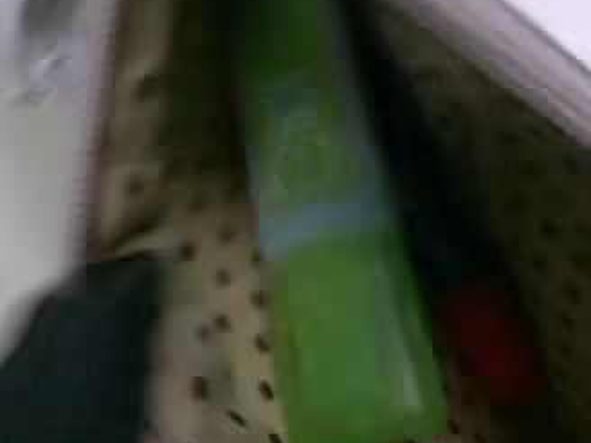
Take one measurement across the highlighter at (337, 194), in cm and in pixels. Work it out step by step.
Actual span: about 2.1 cm
Endpoints: (258, 212), (386, 184)
Span in pixels = sqrt((386 - 258)^2 + (212 - 184)^2) = 131 px
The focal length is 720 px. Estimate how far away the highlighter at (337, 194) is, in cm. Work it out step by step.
Distance = focal length * actual span / span in pixels = 720 * 2.1 / 131 = 11.5 cm
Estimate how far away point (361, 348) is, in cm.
10.5
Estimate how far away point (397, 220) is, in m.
0.114
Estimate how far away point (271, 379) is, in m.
0.115
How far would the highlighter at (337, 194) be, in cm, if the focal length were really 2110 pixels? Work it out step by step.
Distance = focal length * actual span / span in pixels = 2110 * 2.1 / 131 = 33.8 cm
